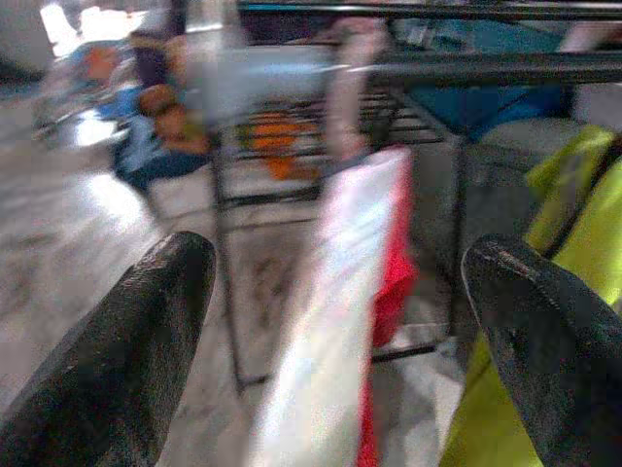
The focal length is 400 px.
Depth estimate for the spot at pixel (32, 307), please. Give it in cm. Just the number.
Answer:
103.0
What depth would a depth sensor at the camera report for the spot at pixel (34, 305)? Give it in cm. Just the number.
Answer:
104.0
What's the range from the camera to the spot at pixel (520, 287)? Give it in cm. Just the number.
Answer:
7.5
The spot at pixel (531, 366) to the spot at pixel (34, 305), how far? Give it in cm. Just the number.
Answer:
125.0
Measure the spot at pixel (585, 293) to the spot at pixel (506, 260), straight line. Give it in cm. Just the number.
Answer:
1.6
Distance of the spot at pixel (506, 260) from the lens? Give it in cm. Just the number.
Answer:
8.0
